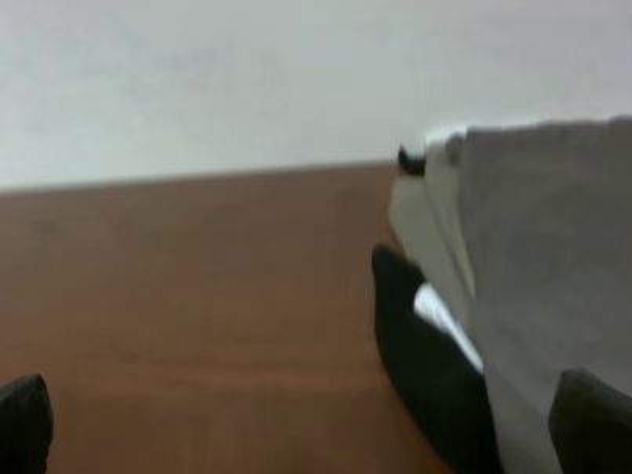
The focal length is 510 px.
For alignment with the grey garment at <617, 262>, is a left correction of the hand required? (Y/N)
N
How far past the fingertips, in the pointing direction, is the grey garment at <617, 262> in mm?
207
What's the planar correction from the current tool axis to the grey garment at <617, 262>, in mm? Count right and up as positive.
198, -79
